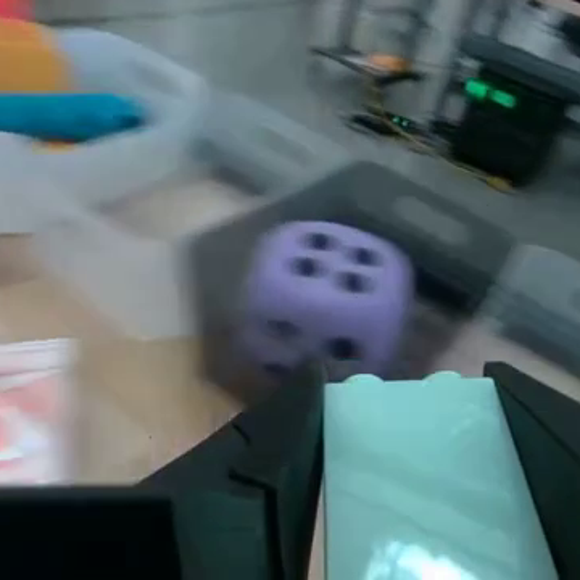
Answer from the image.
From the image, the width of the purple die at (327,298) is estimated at 9 cm.
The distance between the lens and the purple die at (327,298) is 26 cm.
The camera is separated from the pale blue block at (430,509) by 8 cm.
